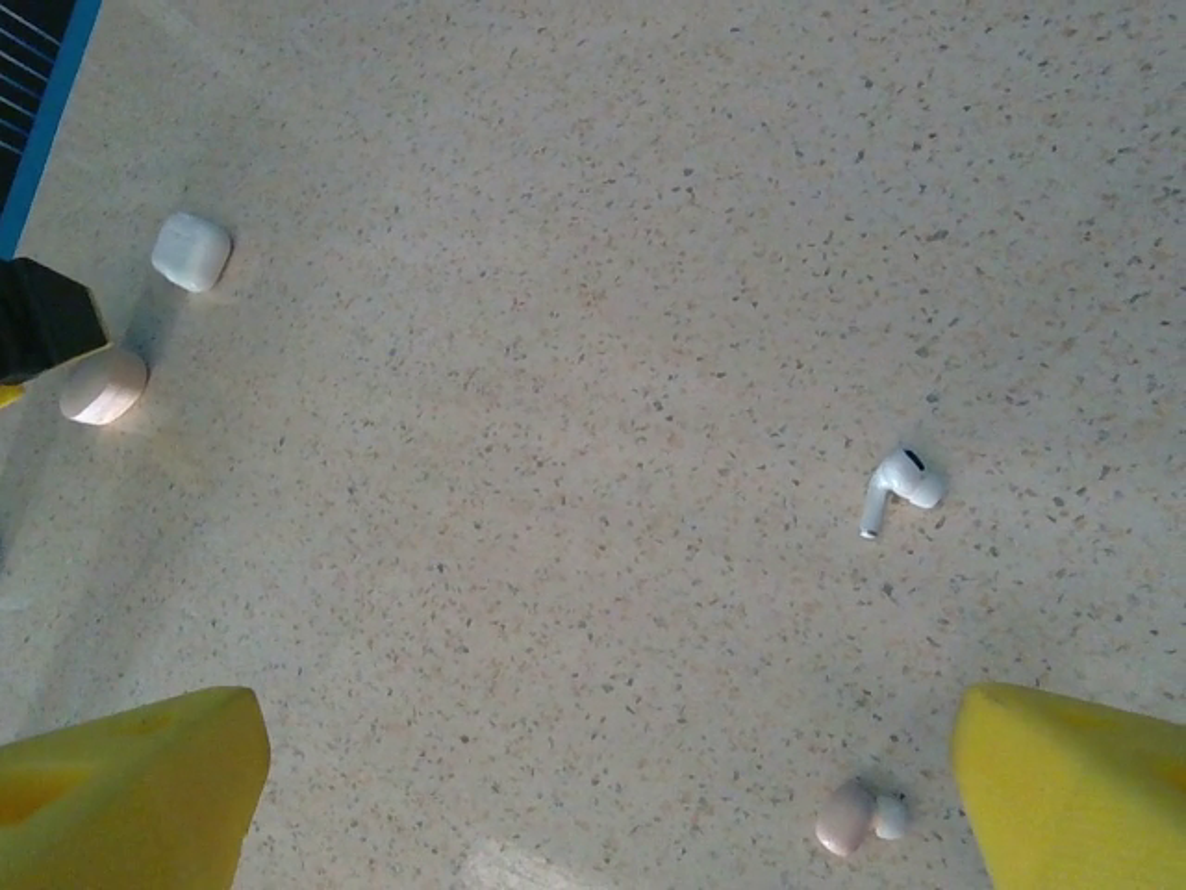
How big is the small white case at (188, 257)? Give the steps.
Actual size: about 4.4 cm
Endpoints: (175, 284), (206, 221)
Apparent size = sqrt((206 - 175)^2 + (284 - 221)^2) = 70 px
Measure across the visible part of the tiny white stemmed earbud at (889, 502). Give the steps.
Actual size: about 3.0 cm
Endpoints: (860, 532), (926, 466)
Apparent size = sqrt((926 - 860)^2 + (532 - 466)^2) = 93 px
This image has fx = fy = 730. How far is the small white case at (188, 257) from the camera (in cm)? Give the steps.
Depth = focal length * actual size / apparent size = 730 * 4.4 / 70 = 45.9 cm
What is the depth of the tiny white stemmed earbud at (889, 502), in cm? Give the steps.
Depth = focal length * actual size / apparent size = 730 * 3.0 / 93 = 23.5 cm
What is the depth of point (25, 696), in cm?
45.7
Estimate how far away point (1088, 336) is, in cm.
23.2
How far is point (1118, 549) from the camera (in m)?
0.217
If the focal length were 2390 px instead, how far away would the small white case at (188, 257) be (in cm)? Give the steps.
Depth = focal length * actual size / apparent size = 2390 * 4.4 / 70 = 150.2 cm
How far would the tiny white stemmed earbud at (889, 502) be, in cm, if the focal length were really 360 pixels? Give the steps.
Depth = focal length * actual size / apparent size = 360 * 3.0 / 93 = 11.6 cm
